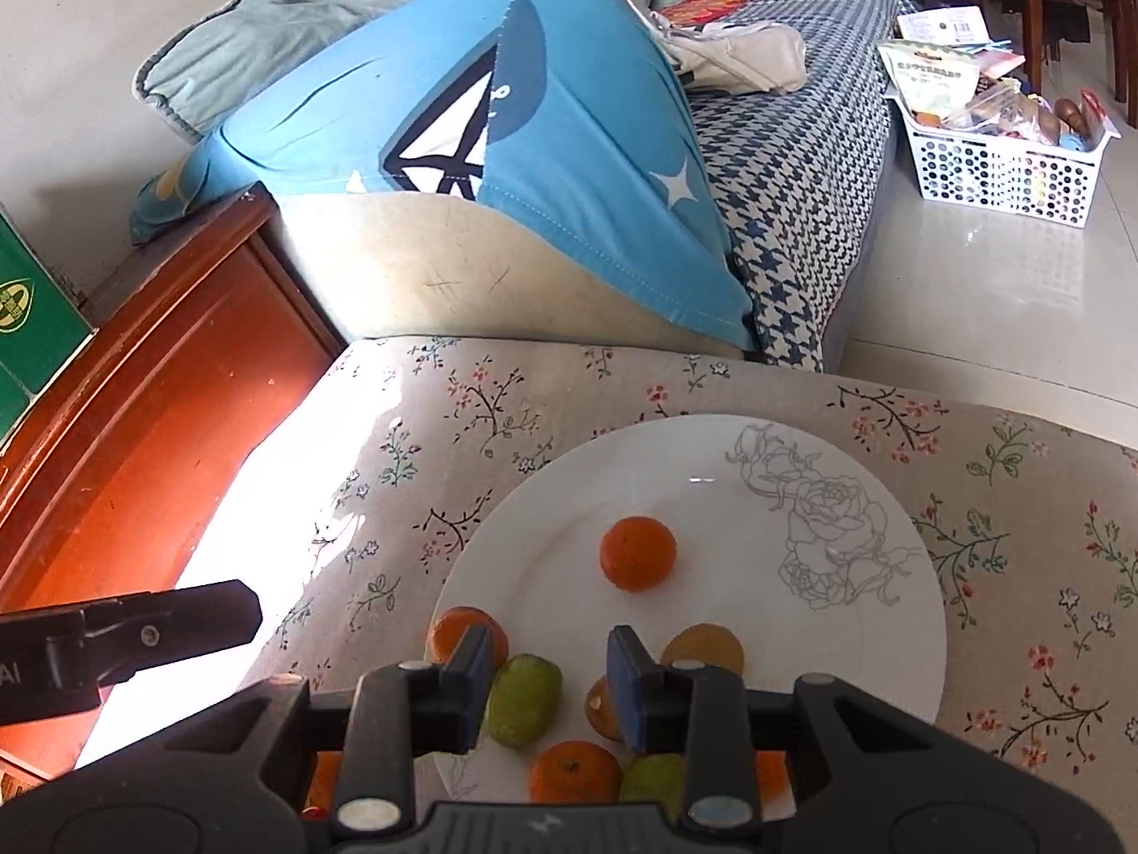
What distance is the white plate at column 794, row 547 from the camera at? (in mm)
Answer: Roughly 223 mm from the viewpoint.
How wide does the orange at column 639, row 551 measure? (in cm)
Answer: Around 3 cm, I'd say.
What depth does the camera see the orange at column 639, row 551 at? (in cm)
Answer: The camera is 23 cm from the orange at column 639, row 551.
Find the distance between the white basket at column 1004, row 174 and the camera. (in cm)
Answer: Roughly 68 cm.
